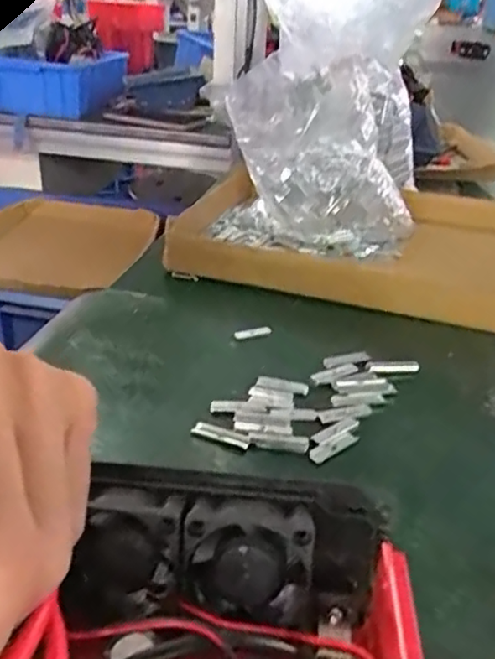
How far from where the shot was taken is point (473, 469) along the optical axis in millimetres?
311

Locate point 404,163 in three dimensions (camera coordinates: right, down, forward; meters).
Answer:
(0.155, -0.164, 0.611)

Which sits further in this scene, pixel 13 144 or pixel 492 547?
pixel 13 144

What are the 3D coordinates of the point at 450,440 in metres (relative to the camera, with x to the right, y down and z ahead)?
(0.108, 0.059, 0.332)

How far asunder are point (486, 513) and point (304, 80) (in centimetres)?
41.0

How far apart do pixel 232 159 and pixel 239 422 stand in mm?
653

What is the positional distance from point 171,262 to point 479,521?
0.296 metres

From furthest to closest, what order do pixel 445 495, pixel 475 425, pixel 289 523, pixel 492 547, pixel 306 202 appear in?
pixel 306 202 > pixel 475 425 > pixel 445 495 > pixel 492 547 > pixel 289 523

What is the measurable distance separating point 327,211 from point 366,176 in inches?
1.64

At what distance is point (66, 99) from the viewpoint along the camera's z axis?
927mm

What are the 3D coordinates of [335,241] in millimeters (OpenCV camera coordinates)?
(75, -76, 529)

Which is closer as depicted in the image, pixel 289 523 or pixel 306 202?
pixel 289 523

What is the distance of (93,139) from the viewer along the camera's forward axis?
95.5 centimetres

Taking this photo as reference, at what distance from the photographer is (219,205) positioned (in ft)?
3.132

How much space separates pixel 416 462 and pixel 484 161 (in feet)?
1.922

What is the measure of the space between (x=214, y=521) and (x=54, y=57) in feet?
2.940

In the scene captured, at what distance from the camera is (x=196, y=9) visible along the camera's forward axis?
198.8 cm

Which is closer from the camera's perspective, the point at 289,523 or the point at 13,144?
the point at 289,523

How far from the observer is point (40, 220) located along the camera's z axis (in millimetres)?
1009

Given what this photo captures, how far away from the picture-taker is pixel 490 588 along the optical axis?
24.7cm

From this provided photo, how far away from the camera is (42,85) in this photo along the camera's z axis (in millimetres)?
909

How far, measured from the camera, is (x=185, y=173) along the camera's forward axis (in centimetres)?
93.8

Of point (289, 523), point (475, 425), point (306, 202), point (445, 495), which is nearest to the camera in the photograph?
point (289, 523)
